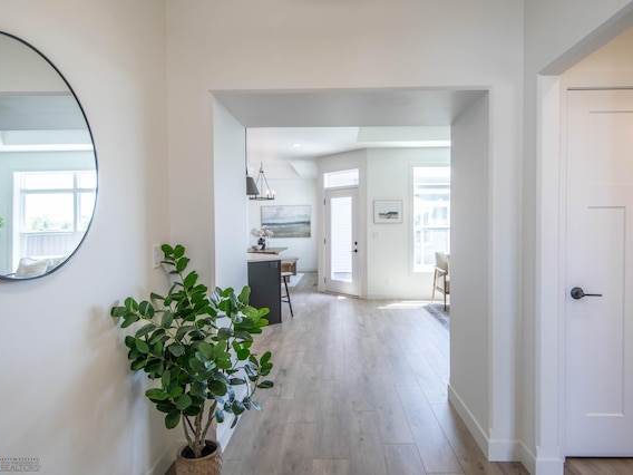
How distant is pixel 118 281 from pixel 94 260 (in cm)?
19

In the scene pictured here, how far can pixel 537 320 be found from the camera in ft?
5.76

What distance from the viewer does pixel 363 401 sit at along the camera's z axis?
102 inches

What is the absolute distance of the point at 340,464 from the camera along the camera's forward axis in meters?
1.92

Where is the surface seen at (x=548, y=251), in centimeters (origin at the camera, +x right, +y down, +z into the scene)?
(123, 7, 173)

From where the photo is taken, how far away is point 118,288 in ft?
5.13

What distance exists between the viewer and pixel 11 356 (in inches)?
41.3

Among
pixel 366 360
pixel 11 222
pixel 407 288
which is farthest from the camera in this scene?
pixel 407 288

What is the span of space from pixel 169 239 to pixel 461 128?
207 centimetres

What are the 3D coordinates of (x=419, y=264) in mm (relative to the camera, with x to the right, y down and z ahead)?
(1914, 505, 6167)

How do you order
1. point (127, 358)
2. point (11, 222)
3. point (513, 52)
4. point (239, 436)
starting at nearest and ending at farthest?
1. point (11, 222)
2. point (127, 358)
3. point (513, 52)
4. point (239, 436)

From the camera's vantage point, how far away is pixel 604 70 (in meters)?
1.77

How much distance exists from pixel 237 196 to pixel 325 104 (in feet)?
3.00

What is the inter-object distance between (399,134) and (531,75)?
11.4 feet

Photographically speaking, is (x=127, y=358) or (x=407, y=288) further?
(x=407, y=288)

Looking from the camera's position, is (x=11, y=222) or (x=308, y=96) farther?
(x=308, y=96)

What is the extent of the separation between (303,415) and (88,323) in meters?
1.63

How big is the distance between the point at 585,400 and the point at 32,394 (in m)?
2.57

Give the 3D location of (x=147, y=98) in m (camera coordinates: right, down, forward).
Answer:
(-0.88, -0.72, 1.81)

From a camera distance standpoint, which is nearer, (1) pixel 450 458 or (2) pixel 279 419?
(1) pixel 450 458

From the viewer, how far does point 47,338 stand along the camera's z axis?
3.87 ft

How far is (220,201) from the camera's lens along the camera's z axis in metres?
2.13

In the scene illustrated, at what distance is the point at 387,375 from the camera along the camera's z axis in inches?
119
